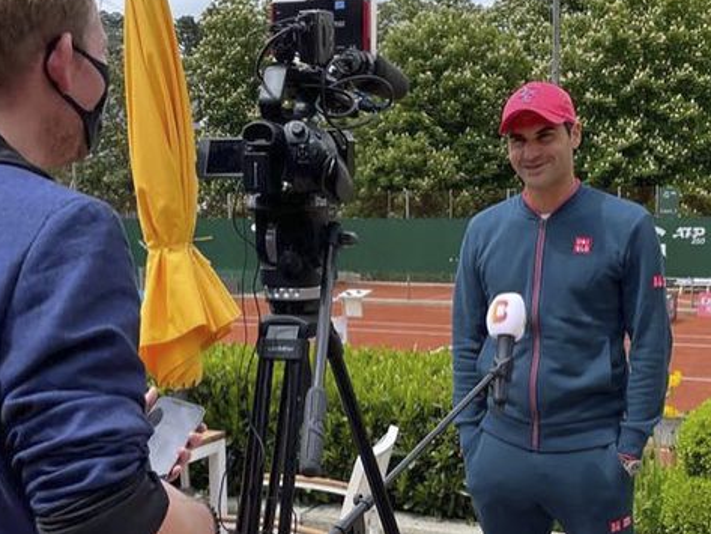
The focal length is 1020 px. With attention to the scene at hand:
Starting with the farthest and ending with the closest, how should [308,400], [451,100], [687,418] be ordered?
[451,100] → [687,418] → [308,400]

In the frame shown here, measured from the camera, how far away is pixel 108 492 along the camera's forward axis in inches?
42.7

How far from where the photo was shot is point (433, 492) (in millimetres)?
3989

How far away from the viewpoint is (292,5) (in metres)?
2.77

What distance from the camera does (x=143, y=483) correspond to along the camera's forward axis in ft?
3.72

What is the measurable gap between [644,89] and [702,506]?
26.1 meters

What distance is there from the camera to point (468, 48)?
98.1 ft

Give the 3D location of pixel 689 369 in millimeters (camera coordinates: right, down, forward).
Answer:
(5214, 1597, 15894)

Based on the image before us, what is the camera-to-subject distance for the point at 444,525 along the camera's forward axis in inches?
153

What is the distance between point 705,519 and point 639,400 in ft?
3.23

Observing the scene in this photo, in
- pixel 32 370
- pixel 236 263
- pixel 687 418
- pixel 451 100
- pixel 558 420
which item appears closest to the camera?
pixel 32 370

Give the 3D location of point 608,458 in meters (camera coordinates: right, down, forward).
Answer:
(0.70, 0.53, 2.83)

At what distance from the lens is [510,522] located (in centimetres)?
298

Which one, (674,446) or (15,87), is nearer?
(15,87)

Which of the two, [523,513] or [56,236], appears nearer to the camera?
[56,236]

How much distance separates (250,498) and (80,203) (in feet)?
4.78

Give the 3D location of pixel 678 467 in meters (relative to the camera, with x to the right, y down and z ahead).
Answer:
(1.25, 0.77, 3.93)

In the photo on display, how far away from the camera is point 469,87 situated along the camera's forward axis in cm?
2966

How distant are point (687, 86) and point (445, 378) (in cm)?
2594

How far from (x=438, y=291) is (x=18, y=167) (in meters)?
22.2

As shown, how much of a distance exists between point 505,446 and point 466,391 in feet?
0.82

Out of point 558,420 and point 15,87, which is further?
point 558,420

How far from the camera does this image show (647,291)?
285cm
